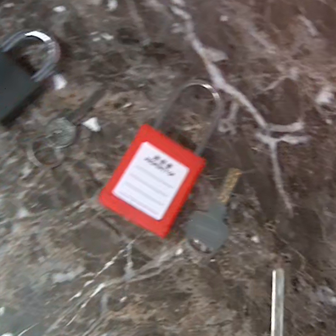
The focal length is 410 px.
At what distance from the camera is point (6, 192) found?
0.24 meters

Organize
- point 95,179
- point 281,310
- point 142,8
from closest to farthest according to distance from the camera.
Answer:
point 281,310 → point 95,179 → point 142,8

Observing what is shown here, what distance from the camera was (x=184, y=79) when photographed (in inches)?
10.14

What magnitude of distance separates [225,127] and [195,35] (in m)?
0.06

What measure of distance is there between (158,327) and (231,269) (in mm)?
49

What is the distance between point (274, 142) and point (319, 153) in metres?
0.03

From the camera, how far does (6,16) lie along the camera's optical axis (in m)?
0.26

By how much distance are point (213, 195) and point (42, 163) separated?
93 millimetres

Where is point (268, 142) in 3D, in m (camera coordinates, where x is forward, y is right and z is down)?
(0.251, 0.064, -0.014)

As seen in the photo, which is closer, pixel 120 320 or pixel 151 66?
pixel 120 320

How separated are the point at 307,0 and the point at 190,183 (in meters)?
0.15

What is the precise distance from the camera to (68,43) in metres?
0.26

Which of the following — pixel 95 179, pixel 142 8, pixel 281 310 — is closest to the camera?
pixel 281 310

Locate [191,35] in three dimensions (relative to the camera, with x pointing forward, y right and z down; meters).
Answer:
(0.263, 0.017, -0.077)

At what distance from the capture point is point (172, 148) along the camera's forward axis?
228mm

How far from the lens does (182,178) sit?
22.6 centimetres

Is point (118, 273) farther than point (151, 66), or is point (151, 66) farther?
point (151, 66)

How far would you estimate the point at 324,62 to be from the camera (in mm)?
263

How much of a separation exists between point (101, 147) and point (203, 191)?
6.1 centimetres

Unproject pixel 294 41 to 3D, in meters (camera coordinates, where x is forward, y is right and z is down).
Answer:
(0.265, 0.085, -0.079)

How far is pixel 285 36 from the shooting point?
0.27 meters

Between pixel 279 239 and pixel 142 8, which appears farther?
pixel 142 8

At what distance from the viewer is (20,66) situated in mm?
256
